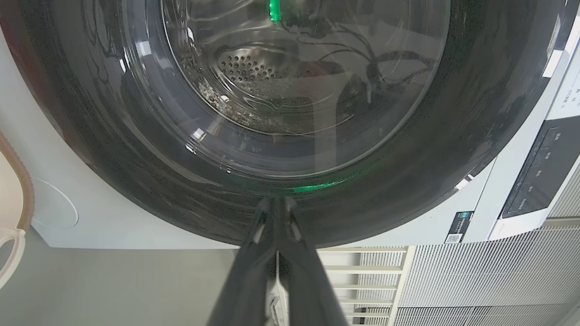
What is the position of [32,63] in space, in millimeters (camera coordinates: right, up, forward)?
(-252, 98, 261)

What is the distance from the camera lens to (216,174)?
1.149 feet

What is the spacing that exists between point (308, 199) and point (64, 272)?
21.26 inches

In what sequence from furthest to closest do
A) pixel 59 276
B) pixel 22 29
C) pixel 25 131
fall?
1. pixel 59 276
2. pixel 25 131
3. pixel 22 29

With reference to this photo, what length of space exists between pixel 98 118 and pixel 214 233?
18.8cm

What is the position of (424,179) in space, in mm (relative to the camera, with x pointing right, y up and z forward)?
(146, -18, 325)

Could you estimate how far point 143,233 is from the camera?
446 mm

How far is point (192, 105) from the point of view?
0.347 m

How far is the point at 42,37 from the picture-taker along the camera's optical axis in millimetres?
248

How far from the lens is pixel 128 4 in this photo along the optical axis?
0.870 ft

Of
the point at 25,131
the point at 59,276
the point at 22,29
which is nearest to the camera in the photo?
the point at 22,29

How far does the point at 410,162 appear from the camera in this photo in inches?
12.82

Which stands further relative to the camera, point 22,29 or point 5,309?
point 5,309

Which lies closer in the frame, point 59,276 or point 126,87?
point 126,87

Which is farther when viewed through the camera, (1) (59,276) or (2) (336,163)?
(1) (59,276)

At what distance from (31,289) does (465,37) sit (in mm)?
732

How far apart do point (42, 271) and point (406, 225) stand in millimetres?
634

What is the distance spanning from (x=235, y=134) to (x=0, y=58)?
0.898 ft

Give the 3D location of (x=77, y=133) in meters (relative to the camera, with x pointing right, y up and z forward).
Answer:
(-0.230, 0.032, 0.299)

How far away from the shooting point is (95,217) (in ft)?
1.412

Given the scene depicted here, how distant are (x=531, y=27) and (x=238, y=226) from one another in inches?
13.82

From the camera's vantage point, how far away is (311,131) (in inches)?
14.41

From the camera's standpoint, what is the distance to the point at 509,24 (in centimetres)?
24.6
